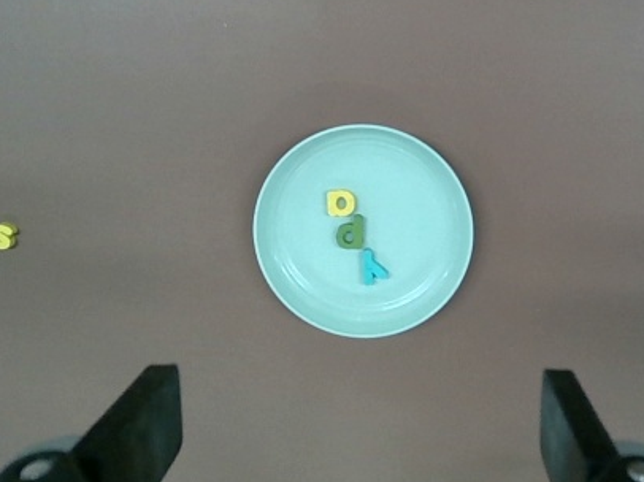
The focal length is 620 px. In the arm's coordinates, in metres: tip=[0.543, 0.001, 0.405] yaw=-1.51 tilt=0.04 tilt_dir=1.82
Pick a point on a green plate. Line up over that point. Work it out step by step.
Green plate: pixel (427, 189)
Going straight down, the gripper lands at: (407, 170)
Offset right in the picture ≈ 0.019 m
Offset up in the picture ≈ -0.017 m
Picture right, in the arm's axes = (cos(yaw), sin(yaw)) = (cos(-1.51), sin(-1.51)) = (0.061, -0.998)
Picture up, in the arm's axes = (-sin(yaw), cos(yaw)) = (0.998, 0.061)
Move = offset right × picture right + offset up × picture up = 0.019 × (0.061, -0.998) + (-0.017) × (0.998, 0.061) = (-0.016, -0.020) m
Goal = tip + move = (0.543, 0.001) + (-0.016, -0.020) = (0.527, -0.019) m
Distance to move = √((-0.016)² + (-0.020)²) = 0.026 m
Lined up already (within 0.02 m)? 0.026 ≥ 0.02, so no
